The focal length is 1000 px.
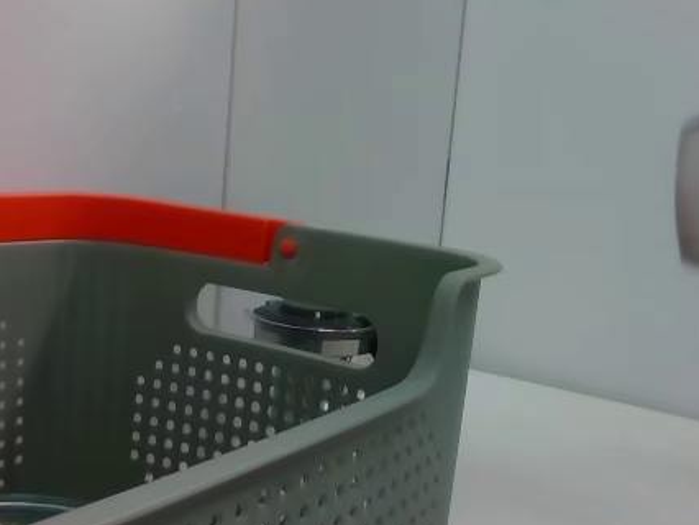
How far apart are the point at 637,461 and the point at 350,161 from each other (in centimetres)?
33.5

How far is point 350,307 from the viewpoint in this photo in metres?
0.469

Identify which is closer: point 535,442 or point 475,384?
point 535,442

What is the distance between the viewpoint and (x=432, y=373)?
1.160 ft

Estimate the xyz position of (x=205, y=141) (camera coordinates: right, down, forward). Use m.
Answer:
(-0.096, -0.081, 0.673)

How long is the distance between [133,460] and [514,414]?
1.406 ft

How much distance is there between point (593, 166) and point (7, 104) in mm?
575

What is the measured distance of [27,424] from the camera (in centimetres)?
52.3

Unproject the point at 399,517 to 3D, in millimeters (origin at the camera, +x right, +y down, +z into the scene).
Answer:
(18, 93, 367)

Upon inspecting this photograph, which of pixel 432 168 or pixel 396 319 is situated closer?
pixel 396 319

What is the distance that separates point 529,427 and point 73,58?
0.483 m

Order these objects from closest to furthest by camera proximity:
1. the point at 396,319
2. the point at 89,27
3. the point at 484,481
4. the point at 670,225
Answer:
the point at 396,319, the point at 89,27, the point at 484,481, the point at 670,225

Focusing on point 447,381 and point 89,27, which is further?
point 89,27

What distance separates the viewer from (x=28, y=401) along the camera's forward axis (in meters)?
0.522

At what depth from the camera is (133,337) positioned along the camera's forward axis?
0.530 m

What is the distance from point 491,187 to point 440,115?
0.089 m

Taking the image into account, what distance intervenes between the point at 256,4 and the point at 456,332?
39.8 centimetres

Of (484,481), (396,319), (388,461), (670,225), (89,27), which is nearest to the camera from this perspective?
(388,461)

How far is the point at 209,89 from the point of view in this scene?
66.8 centimetres

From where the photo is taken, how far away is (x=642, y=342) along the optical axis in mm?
925

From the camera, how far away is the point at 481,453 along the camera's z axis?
766 mm

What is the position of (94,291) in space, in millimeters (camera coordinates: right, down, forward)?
(-133, 15, 529)

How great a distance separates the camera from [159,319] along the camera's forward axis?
0.525 metres
